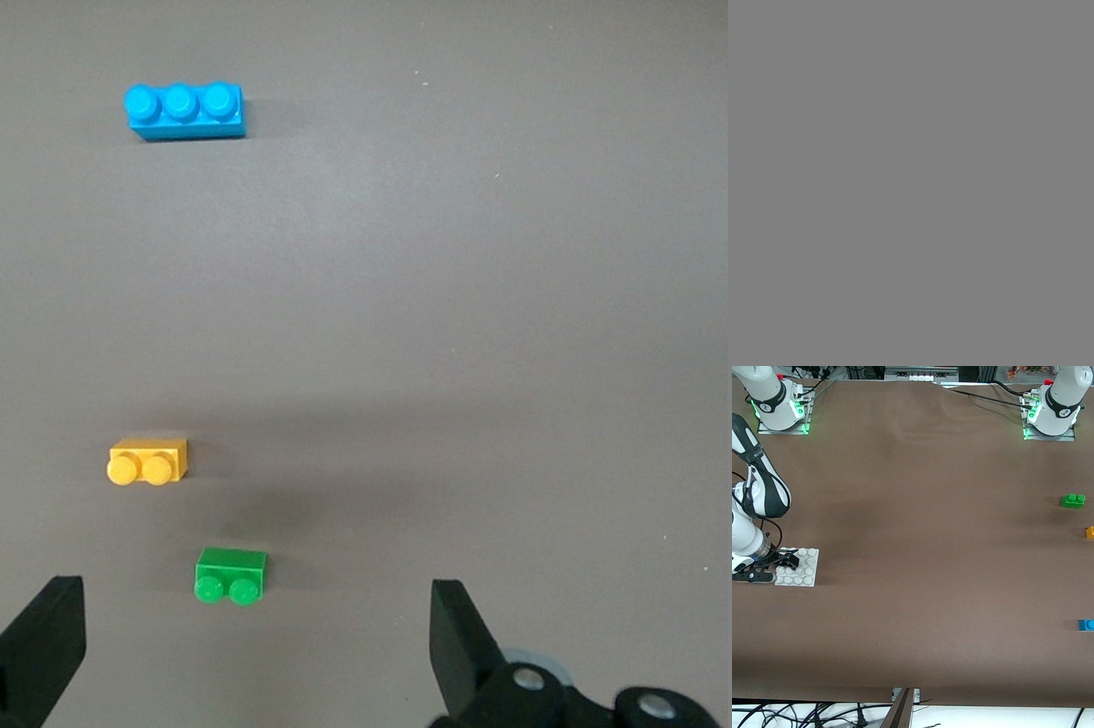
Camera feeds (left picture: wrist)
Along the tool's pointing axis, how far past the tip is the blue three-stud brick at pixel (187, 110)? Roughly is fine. Around 13 inches forward.
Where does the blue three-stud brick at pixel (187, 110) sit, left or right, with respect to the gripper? Hmm, left.
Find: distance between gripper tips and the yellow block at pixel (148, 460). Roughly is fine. I estimate 15 inches.
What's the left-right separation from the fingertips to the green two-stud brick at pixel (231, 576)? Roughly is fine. Best guess: 2 inches left.
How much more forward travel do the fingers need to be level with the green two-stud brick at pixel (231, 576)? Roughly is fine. Close to 14 inches.
